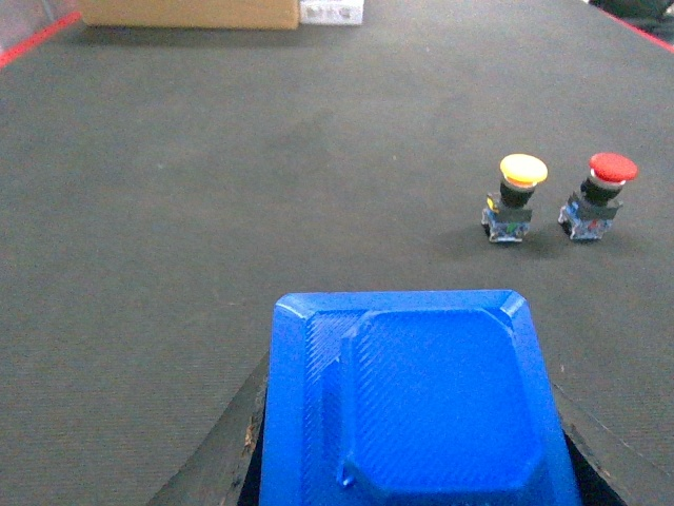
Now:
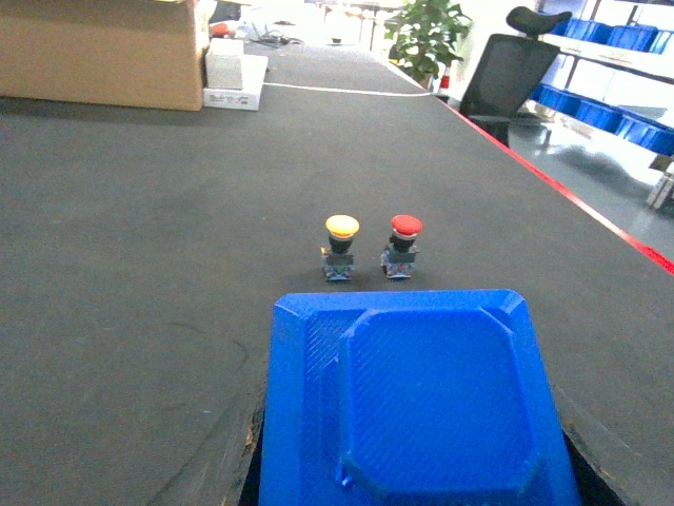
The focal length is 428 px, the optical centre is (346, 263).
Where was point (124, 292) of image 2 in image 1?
[245, 255]
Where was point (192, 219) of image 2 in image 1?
[309, 160]
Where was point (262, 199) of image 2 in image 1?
[388, 134]
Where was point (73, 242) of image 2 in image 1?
[181, 191]
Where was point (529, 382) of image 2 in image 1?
on the gripper
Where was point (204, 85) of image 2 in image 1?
[301, 1]
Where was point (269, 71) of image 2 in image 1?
out of view
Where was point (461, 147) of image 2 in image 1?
[624, 58]
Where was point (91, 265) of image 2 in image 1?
[203, 219]
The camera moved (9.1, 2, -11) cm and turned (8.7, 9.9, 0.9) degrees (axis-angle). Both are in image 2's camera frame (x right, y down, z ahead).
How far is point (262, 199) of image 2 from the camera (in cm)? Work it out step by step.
Same point in image 1: (388, 134)
Lens distortion: small
Without the rotation = (388, 134) rotated by (-8.7, -9.9, -0.9) degrees = (312, 203)
Disparity in x = 312 - 262 = 50 px
Pixels from centre = 312 - 346 = -34 px
Depth = (focal length * move right - pixels from centre * move ahead) / disparity = (428 * 9.1 - (-34) * (-11)) / 50 = (3894.8 - 374) / 50 = 3520.8 / 50 = 70.4 cm
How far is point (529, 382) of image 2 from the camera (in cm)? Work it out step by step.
Same point in image 1: it moves with the camera, so can't triangulate
Depth by eye ≈ 7.0 cm
